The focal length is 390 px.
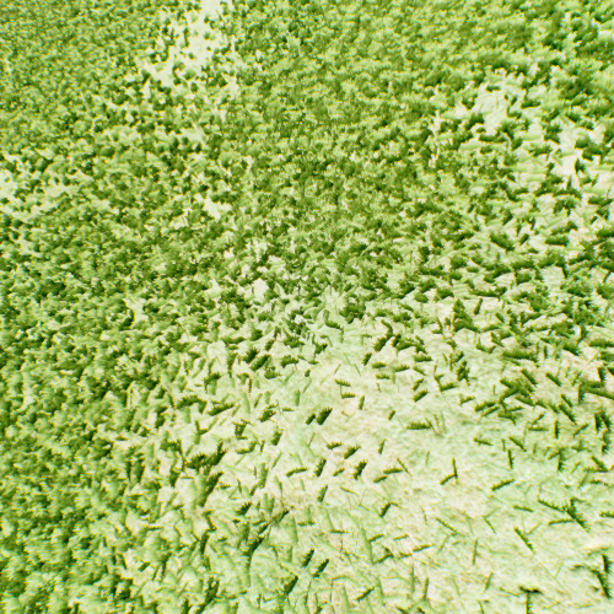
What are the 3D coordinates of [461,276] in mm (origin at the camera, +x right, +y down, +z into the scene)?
(934, -185, 2384)

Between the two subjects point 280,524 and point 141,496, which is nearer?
point 280,524

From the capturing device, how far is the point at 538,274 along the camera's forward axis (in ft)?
7.36

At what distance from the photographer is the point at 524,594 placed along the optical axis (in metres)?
1.69

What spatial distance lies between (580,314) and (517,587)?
1316mm

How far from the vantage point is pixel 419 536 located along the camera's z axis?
1910mm

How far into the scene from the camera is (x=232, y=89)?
451 centimetres

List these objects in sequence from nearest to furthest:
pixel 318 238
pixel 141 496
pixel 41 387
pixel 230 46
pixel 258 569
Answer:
pixel 258 569
pixel 141 496
pixel 318 238
pixel 41 387
pixel 230 46

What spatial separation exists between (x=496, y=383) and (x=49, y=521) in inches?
114

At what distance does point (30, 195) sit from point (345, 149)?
4.17 metres

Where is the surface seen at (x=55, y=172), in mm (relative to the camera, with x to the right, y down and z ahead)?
(-3282, -1761, 5052)

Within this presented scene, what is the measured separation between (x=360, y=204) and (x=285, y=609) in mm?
2475

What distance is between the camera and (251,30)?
4.99m

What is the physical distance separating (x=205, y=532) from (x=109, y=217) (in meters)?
3.17

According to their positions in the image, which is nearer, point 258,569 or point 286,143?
point 258,569

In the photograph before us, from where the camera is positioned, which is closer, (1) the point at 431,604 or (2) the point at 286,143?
(1) the point at 431,604

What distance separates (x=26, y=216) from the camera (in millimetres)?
4723

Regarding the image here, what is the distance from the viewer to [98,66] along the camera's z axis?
243 inches

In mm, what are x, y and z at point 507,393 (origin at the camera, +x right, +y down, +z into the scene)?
(1017, 436, 2016)

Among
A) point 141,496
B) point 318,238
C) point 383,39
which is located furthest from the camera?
point 383,39

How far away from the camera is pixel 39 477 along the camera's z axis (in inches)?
109

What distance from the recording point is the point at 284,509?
6.96ft

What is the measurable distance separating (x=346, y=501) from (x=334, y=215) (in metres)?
1.93
